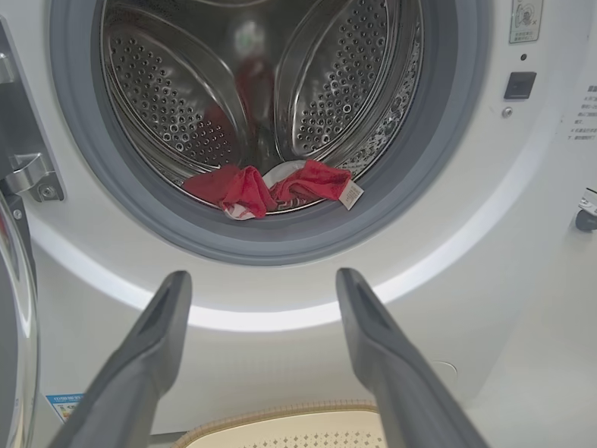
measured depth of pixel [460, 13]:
10.4 in
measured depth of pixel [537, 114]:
12.7 in
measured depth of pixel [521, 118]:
12.7 in
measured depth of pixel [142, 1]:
19.8 in
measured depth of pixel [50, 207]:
11.4 in
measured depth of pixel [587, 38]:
11.0 in
